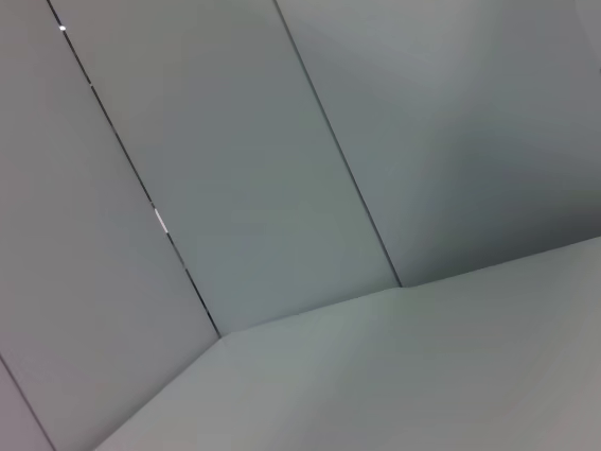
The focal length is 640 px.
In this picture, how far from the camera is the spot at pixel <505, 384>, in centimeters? Roughly 63 cm.
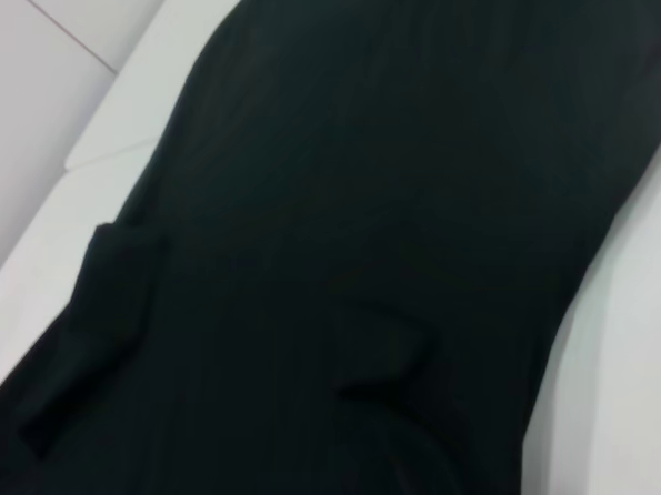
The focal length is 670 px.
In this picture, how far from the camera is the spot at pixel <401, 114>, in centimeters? Roughly 42 cm.
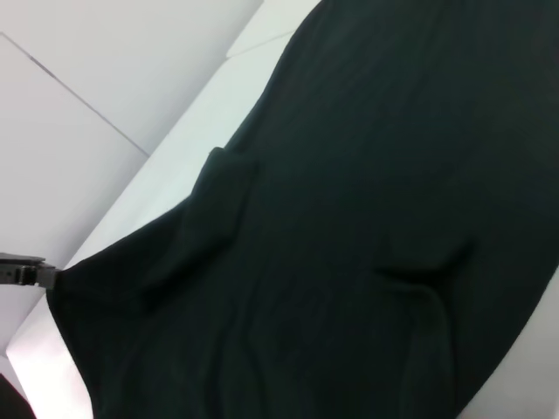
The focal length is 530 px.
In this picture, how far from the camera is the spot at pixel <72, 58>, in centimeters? Roughly 88 cm.
